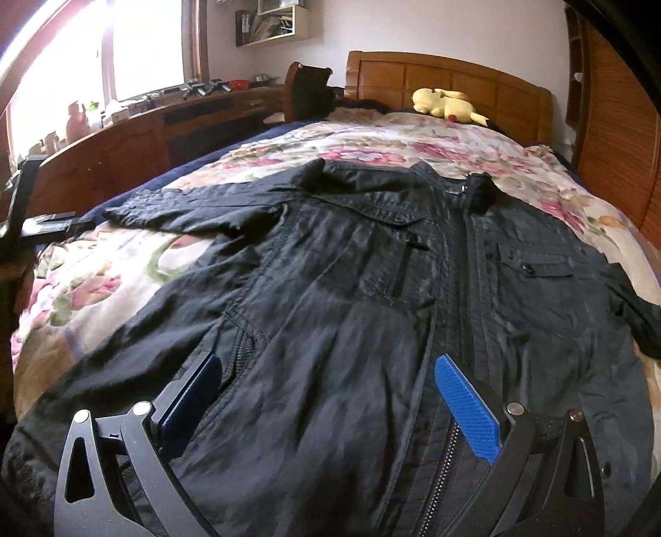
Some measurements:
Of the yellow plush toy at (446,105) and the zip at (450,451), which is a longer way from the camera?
The yellow plush toy

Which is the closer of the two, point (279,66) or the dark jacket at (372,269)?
The dark jacket at (372,269)

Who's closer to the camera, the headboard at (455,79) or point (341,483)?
Point (341,483)

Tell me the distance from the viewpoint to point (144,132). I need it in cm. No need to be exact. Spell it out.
Seventy-six centimetres

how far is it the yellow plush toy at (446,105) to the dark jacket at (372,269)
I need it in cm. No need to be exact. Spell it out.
One hundred forty-seven centimetres

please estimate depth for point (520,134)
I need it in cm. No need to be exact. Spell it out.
One hundred thirteen centimetres

